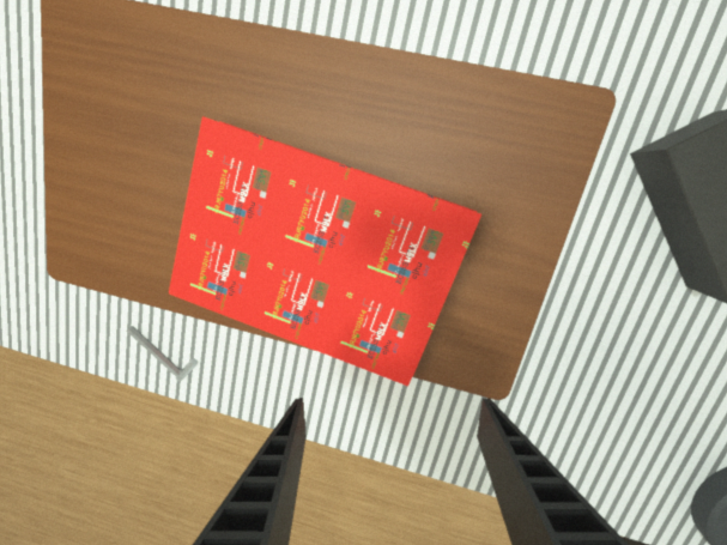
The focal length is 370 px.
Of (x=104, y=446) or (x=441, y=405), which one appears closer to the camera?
(x=441, y=405)

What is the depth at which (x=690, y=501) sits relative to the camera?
311mm

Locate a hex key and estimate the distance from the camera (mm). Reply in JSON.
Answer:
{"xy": [162, 356], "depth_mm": 351}

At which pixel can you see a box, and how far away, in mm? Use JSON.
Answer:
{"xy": [702, 200], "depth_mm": 221}

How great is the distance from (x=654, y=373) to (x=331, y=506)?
127.7cm

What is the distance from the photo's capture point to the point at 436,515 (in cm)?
123.0

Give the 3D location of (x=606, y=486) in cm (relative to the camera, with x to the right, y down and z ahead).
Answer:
(20.6, 18.2, 31.9)

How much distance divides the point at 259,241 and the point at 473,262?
0.542ft

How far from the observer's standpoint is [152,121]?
11.84 inches

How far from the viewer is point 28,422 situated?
1.412 meters

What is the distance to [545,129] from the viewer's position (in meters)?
0.259

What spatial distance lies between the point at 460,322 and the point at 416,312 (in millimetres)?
46

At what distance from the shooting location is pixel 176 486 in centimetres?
137.5

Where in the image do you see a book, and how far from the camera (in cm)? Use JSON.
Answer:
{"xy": [316, 250], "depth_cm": 28.0}

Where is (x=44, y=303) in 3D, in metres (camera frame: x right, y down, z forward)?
(-0.310, 0.030, 0.363)

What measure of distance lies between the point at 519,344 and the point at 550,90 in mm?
186

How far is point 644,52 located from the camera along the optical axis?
0.241 meters

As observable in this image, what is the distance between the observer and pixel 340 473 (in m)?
1.248

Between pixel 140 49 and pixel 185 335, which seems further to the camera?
pixel 185 335

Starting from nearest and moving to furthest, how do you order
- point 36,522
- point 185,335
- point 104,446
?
point 185,335
point 104,446
point 36,522
